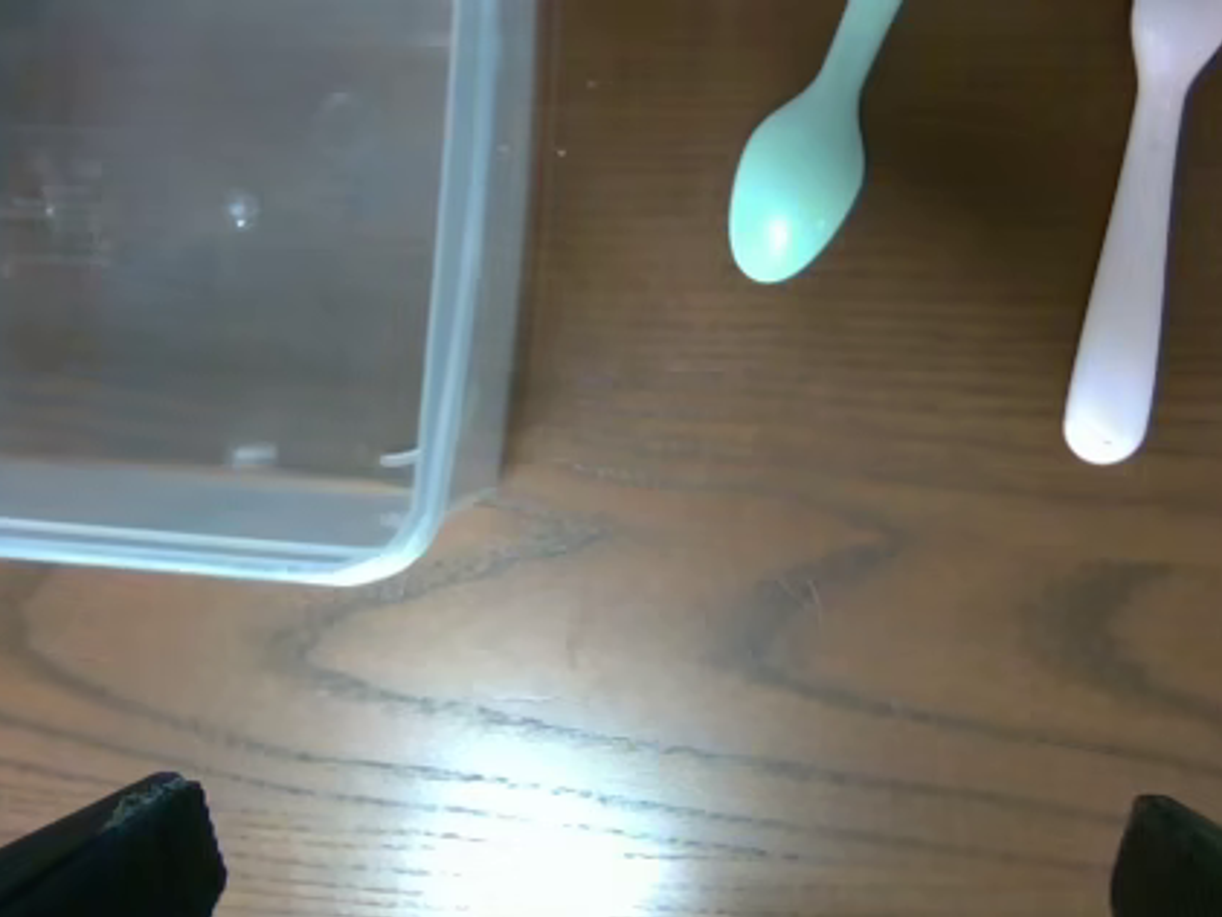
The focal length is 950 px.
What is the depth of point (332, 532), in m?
0.286
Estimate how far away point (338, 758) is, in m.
0.292
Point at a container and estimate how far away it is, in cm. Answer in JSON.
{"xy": [126, 221], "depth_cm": 28.4}
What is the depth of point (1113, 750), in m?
0.271
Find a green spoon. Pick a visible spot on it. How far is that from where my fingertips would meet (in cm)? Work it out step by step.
Where the fingertips would meet: pixel (648, 864), depth ≈ 9.5 cm
Green spoon: pixel (805, 155), depth ≈ 25.5 cm
Ahead = object depth − fingertip depth = 25.5 − 9.5 = 16.0 cm
Right of the fingertips ≈ 4.2 cm
Down from the fingertips ≈ -13.3 cm
Total distance = √(ahead² + right² + down²) = √(16.0² + 4.2² + (-13.3)²) = 21.2 cm
